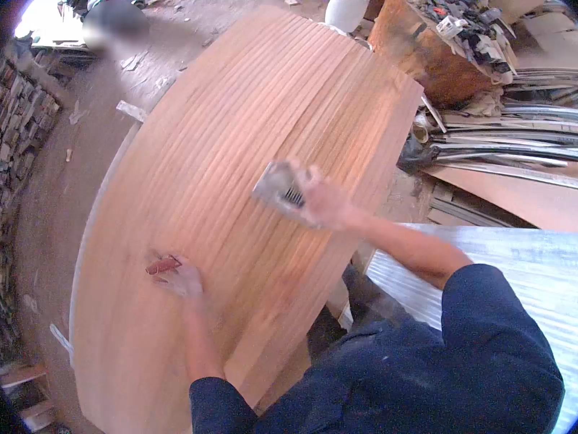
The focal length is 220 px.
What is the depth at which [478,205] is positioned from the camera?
3.543 ft

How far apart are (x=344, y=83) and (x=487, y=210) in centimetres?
127.6

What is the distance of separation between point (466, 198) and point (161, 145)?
5.599 ft

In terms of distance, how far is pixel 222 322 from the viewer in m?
0.534

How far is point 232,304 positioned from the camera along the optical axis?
0.539 meters

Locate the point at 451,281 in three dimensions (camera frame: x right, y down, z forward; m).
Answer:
(0.235, 0.094, 0.248)

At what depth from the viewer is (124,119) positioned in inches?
46.46

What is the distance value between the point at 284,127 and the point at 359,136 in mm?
218

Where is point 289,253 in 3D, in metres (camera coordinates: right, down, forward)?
(0.000, 0.091, 0.558)

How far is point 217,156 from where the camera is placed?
55.3 cm

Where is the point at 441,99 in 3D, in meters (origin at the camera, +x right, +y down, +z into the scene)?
(1.038, -0.816, 1.105)

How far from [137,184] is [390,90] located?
862 mm

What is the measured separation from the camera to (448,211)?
49.14 inches

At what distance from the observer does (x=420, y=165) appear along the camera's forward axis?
128.8 cm

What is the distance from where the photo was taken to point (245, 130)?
56.4 centimetres

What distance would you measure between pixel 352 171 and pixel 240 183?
304mm

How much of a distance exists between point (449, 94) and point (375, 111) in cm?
105.8

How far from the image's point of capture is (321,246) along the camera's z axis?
564 mm
